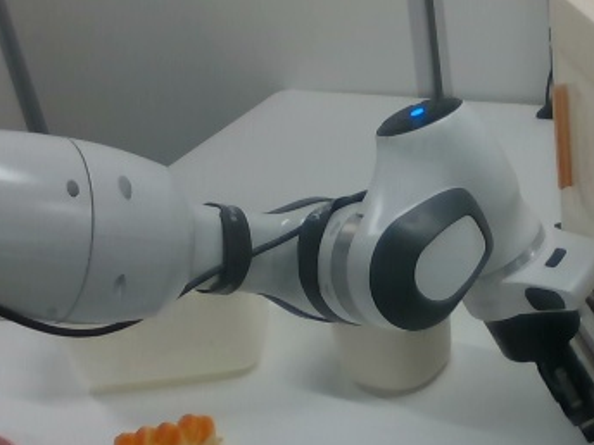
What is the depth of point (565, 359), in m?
0.872
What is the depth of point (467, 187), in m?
0.769
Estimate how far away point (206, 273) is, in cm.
75.5
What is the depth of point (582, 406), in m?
0.868
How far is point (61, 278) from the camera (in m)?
0.574
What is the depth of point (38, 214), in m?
0.557
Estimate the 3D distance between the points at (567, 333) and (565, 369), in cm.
3.3
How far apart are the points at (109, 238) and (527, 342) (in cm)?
39.0
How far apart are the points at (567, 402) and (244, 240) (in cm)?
30.0
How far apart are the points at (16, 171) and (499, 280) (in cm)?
38.5
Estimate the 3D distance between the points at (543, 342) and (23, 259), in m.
0.439
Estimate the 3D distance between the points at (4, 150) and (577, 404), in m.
0.497
